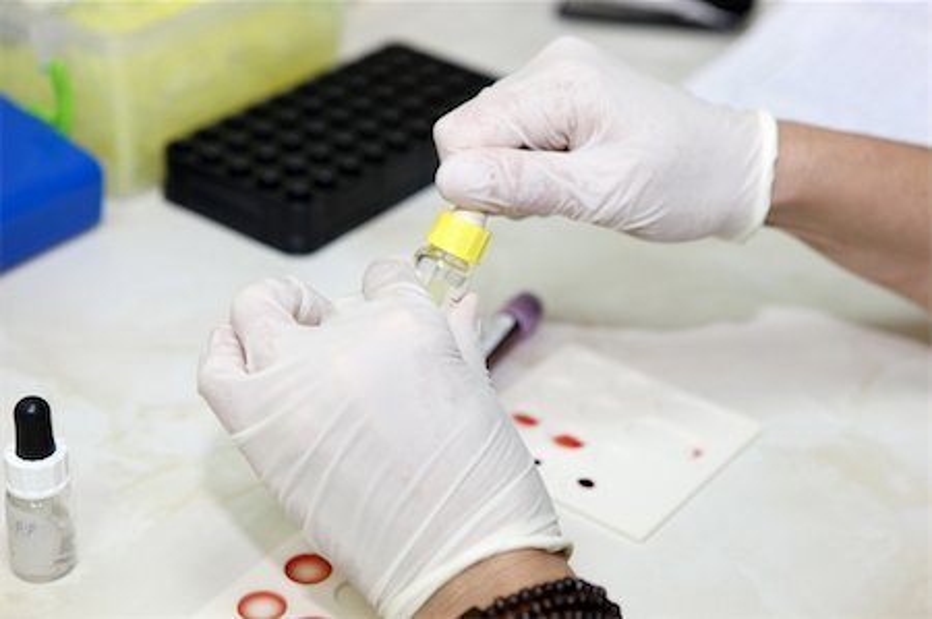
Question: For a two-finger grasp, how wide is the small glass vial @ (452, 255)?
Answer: Around 2.3 cm, I'd say.

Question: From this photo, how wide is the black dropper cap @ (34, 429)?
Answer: Around 1.3 cm, I'd say.

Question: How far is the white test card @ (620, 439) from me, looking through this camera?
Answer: 104.9 cm or so.

